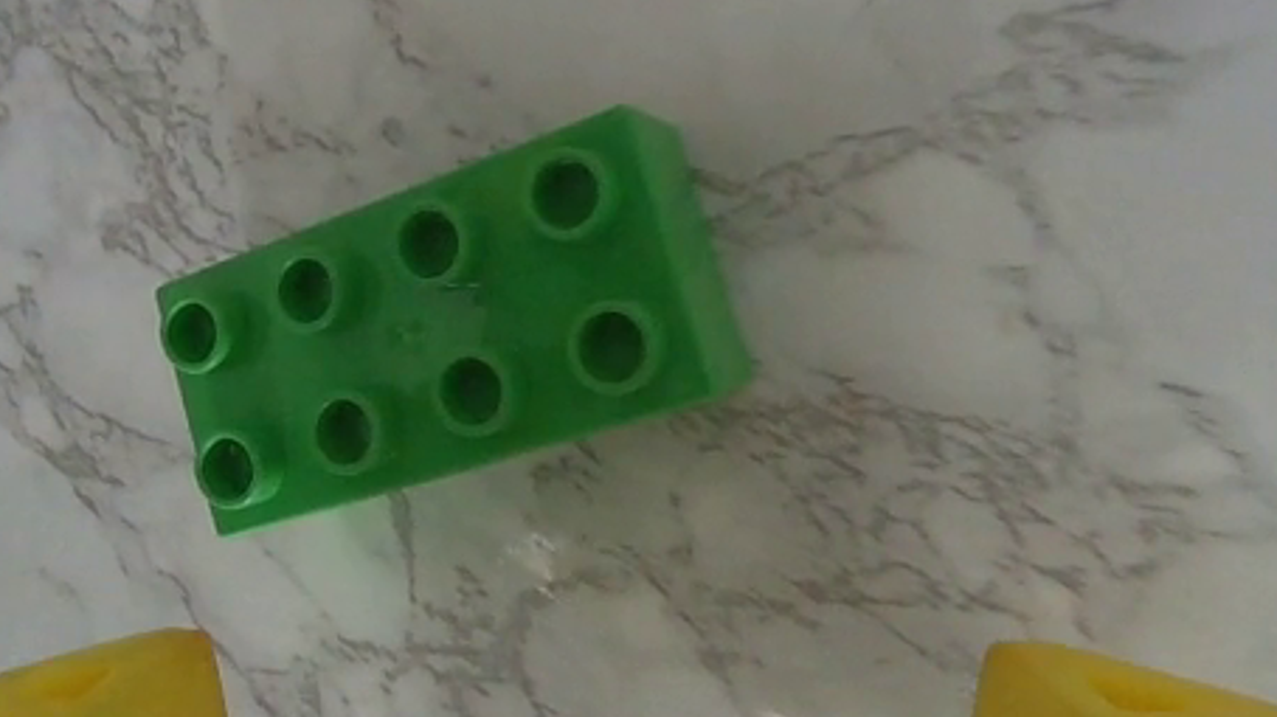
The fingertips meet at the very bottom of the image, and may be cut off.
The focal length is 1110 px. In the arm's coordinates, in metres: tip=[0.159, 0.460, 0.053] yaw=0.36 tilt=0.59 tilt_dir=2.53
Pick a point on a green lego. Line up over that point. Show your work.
Green lego: at (527, 302)
Spot straight below the gripper: (718, 595)
Offset right in the image ≈ -0.014 m
Offset up in the image ≈ 0.034 m
Image right, in the arm's axes = (cos(yaw), sin(yaw)) = (cos(0.36), sin(0.36)) = (0.936, 0.352)
Image up, in the arm's axes = (-sin(yaw), cos(yaw)) = (-0.352, 0.936)
Move = offset right · image right + offset up · image up = -0.014 · (0.936, 0.352) + 0.034 · (-0.352, 0.936) = (-0.025, 0.027) m
Goal = tip + move = (0.159, 0.460) + (-0.025, 0.027) = (0.134, 0.487) m
Distance to move = √((-0.025)² + 0.027²) = 0.037 m
Already lined up (within 0.02 m)? 0.037 ≥ 0.02, so no
